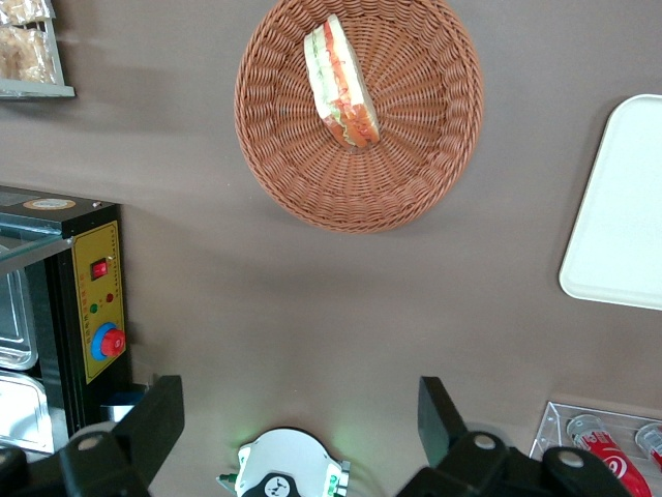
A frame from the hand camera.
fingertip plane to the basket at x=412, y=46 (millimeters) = 358
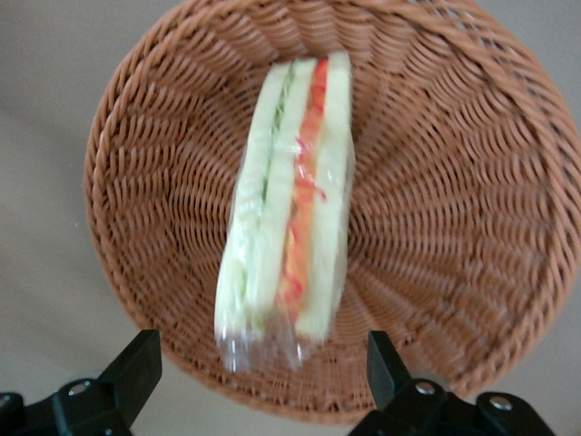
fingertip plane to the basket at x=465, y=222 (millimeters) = 76
